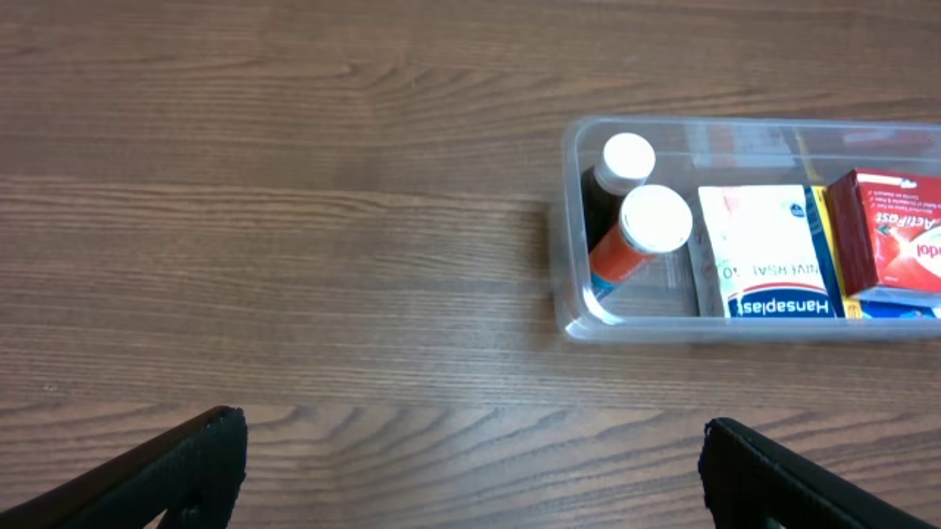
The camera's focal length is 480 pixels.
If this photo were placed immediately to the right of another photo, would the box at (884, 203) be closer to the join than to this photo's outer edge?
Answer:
no
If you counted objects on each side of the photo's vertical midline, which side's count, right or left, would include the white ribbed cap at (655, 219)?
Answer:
right
